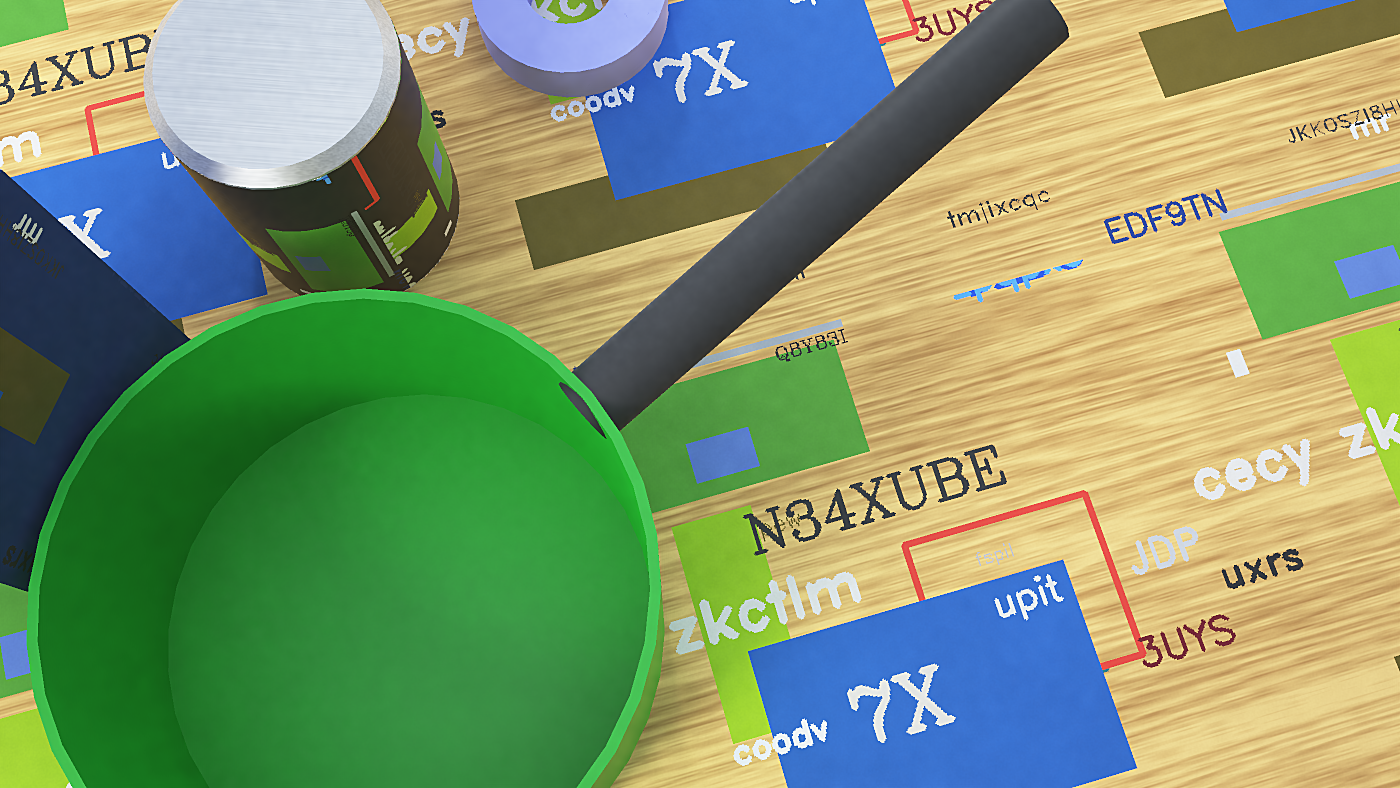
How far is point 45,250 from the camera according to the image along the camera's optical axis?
373mm

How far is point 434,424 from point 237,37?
14.3 cm

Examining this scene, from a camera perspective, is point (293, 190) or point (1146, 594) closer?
point (293, 190)

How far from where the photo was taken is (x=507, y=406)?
1.660 ft

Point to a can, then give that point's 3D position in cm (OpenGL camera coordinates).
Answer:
(306, 137), at (-11.0, 7.2, -42.3)

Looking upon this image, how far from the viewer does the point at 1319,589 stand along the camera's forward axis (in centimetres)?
49.4

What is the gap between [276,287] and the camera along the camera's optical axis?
52.8 cm

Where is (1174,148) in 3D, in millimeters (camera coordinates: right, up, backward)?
(169, 88, -538)

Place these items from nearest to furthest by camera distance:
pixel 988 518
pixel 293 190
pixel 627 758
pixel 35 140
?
1. pixel 293 190
2. pixel 627 758
3. pixel 988 518
4. pixel 35 140

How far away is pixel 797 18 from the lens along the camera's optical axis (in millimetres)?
554

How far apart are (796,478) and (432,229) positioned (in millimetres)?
148

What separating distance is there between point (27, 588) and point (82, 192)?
0.575ft

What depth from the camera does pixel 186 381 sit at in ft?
1.426

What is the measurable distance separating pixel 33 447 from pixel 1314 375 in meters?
0.403

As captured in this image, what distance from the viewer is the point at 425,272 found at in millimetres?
521

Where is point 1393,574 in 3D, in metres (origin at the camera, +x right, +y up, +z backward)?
(0.228, -0.059, -0.495)

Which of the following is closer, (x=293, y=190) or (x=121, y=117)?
(x=293, y=190)

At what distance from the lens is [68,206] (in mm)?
538
